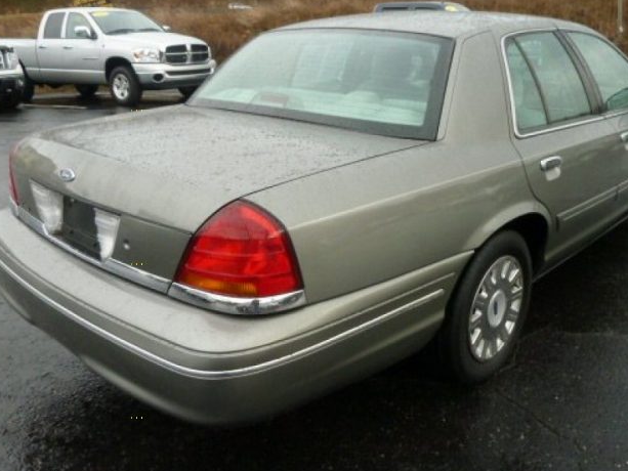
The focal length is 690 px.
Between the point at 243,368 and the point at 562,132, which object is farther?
the point at 562,132

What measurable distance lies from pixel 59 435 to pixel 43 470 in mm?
204

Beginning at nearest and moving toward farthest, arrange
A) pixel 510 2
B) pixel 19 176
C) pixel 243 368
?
pixel 243 368, pixel 19 176, pixel 510 2

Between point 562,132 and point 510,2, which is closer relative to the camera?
point 562,132

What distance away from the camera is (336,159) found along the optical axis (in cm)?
247

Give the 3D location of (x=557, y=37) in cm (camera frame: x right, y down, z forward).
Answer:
(132, -108, 366)

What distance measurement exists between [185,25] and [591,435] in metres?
22.5

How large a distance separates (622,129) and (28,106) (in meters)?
12.1

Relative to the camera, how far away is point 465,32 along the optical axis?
310 cm

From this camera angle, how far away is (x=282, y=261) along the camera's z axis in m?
2.14

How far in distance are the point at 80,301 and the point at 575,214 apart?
238 cm

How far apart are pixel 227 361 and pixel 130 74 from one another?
1140 cm

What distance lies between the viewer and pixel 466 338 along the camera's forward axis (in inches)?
112

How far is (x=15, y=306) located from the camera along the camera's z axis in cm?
284

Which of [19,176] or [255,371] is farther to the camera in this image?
[19,176]

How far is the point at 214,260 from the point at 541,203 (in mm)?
1671

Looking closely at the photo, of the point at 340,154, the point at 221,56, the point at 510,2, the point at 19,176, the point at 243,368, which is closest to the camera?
the point at 243,368

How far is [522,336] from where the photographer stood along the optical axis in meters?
3.47

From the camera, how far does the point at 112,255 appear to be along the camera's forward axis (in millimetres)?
2434

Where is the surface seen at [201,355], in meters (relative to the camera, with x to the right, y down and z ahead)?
(-0.33, 0.36, 2.07)

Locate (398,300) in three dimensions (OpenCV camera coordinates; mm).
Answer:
(298, 230, 2437)

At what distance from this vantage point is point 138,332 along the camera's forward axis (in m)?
2.20

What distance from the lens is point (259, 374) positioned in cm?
209
